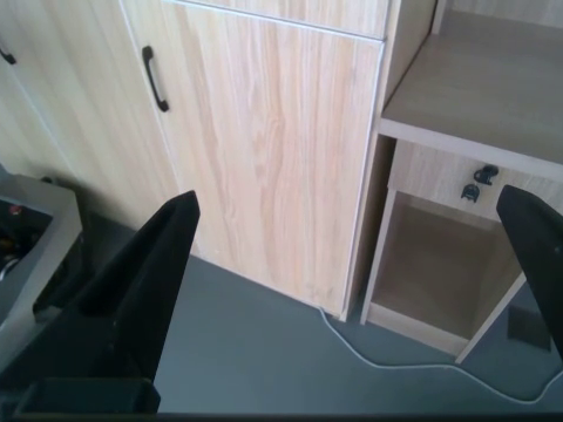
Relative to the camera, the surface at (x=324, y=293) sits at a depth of 97 cm.
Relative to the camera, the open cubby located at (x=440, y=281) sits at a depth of 101 cm.
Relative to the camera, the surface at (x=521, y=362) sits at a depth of 97 cm.
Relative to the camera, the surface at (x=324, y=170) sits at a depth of 69 cm.
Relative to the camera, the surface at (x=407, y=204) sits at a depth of 116 cm.
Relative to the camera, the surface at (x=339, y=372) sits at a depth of 99 cm.
